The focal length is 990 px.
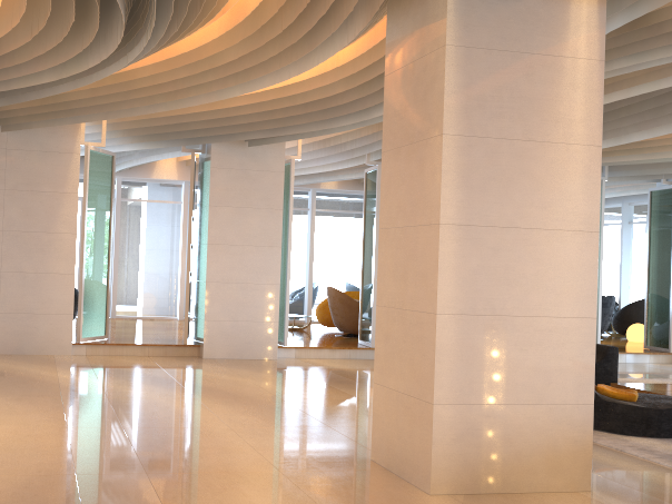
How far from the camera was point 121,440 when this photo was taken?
27.6ft

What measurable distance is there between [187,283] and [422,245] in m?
9.60

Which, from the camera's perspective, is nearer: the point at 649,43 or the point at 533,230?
the point at 533,230

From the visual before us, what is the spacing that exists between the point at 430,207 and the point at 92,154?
10.2 meters

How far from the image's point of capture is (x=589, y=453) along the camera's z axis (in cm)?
721

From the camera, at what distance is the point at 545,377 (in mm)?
7114

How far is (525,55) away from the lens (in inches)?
279

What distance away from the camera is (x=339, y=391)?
12.5 m

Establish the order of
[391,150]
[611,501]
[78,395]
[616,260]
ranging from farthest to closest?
1. [616,260]
2. [78,395]
3. [391,150]
4. [611,501]

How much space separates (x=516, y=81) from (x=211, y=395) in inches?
236

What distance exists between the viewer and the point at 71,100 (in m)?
13.8

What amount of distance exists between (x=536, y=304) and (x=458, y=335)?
0.64 metres

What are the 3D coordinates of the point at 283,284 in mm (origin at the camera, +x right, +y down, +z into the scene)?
(-915, 556, 16982)

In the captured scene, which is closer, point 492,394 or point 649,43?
point 492,394

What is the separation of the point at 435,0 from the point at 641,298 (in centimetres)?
1924

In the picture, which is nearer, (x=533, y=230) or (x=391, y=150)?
(x=533, y=230)

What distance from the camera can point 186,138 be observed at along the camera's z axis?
1633 cm

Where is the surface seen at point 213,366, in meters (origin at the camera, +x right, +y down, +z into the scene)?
(-1.86, 1.73, 14.85)

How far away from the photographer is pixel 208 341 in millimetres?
16034

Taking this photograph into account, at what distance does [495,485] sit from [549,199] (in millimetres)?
2060

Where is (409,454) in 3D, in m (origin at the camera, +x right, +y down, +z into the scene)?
(0.54, 1.48, 7.23)

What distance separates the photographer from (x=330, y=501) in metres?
6.53

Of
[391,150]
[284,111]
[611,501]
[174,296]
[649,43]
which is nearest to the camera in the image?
[611,501]
